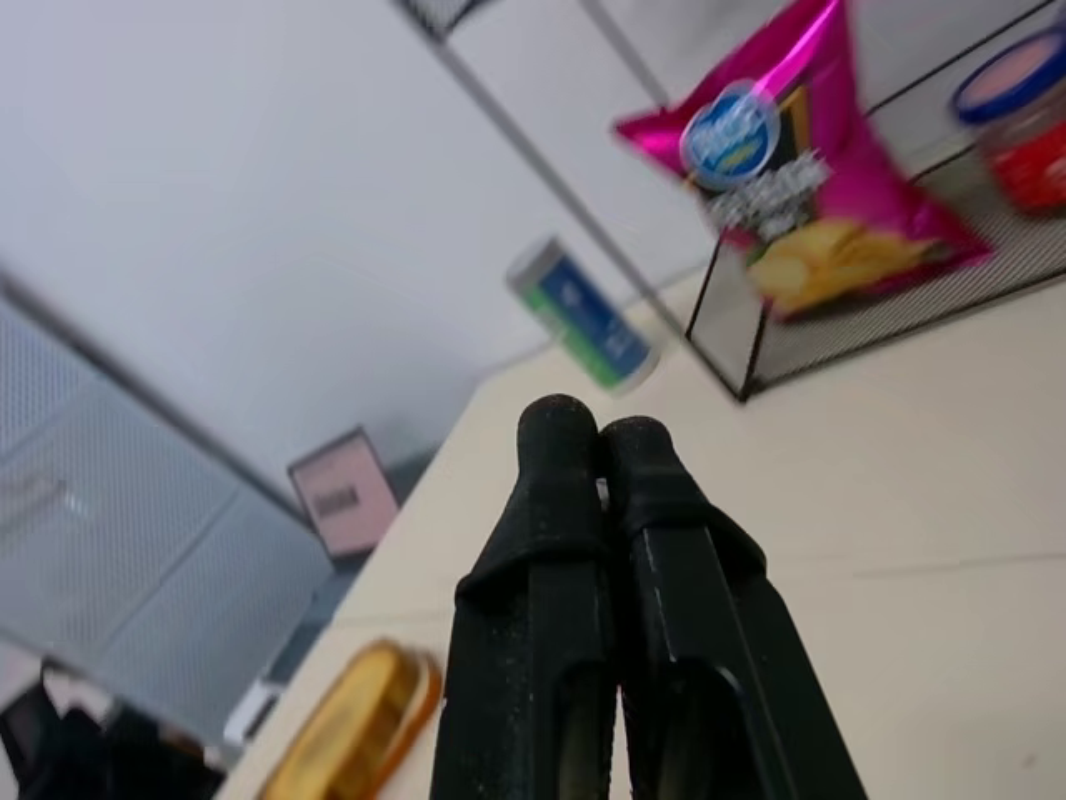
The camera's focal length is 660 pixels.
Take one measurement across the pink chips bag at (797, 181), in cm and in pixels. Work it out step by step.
True span ≈ 15.8 cm
Edges: (726, 59), (862, 292)
Apparent span = √((862 - 726)² + (292 - 59)²) = 270 px
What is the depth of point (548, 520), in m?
0.069
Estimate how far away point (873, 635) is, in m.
0.264
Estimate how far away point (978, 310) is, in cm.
34.6
